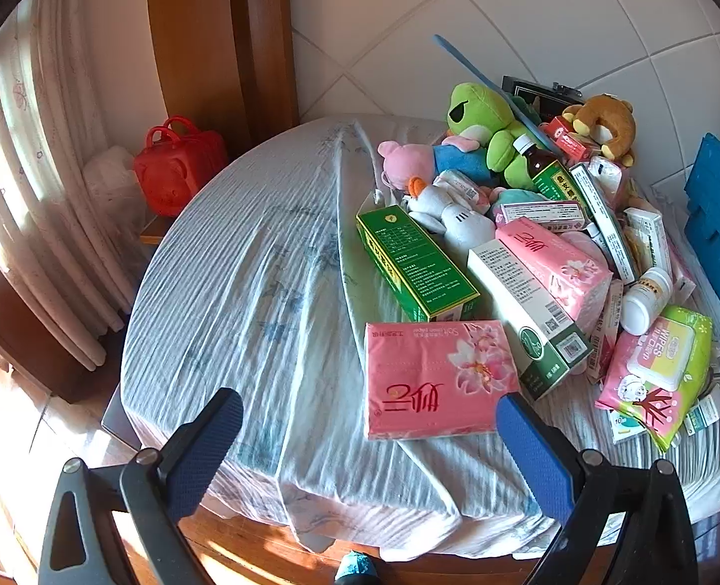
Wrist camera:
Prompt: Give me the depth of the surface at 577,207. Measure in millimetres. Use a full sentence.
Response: The range from the camera to the surface at 577,207 is 282 millimetres.

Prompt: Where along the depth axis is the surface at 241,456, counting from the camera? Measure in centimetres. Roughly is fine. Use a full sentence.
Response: Looking through the camera, the surface at 241,456 is about 22 centimetres away.

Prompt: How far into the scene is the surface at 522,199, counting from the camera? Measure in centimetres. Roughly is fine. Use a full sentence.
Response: The camera sees the surface at 522,199 at a depth of 32 centimetres.

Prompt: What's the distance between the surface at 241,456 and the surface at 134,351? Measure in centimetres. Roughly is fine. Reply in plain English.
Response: Straight-line distance, the surface at 241,456 to the surface at 134,351: 19 centimetres.

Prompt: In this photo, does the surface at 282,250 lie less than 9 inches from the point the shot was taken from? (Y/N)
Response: N

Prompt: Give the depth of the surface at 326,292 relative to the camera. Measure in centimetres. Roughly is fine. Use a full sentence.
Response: Relative to the camera, the surface at 326,292 sits at a depth of 33 centimetres.

